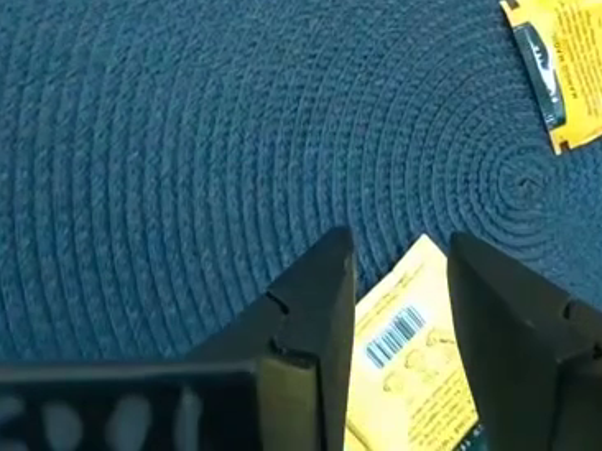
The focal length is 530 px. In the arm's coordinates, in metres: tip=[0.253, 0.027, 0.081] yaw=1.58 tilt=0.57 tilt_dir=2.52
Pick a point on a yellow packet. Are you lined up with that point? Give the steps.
Yellow packet: at (408, 351)
Where the gripper would land: (310, 237)
Error right in the image ≈ 0.035 m
Error up in the image ≈ -0.040 m
Image right, in the arm's axes = (cos(yaw), sin(yaw)) = (cos(1.58), sin(1.58)) = (-0.009, 1.000)
Image up, in the arm's axes = (-sin(yaw), cos(yaw)) = (-1.000, -0.009)
Move = error right · image right + error up · image up = 0.035 · (-0.009, 1.000) + (-0.040) · (-1.000, -0.009) = (0.040, 0.035) m
New position = tip + move = (0.253, 0.027) + (0.040, 0.035) = (0.293, 0.062) m
Length of the move = √(0.040² + 0.035²) = 0.053 m
Lined up (within 0.02 m)? 0.053 ≥ 0.02, so no
